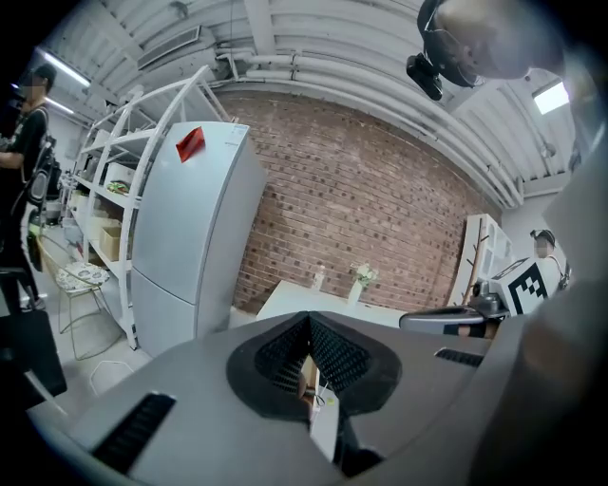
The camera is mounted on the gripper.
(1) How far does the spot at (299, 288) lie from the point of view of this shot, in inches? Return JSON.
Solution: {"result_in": 42.7}
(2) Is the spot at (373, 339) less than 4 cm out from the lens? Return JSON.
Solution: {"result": false}
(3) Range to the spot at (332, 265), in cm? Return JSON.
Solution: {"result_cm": 113.1}
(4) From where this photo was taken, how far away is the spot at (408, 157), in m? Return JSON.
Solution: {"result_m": 1.129}
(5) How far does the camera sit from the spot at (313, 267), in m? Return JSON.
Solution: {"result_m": 1.129}
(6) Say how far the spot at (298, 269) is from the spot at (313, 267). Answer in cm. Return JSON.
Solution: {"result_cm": 11.4}
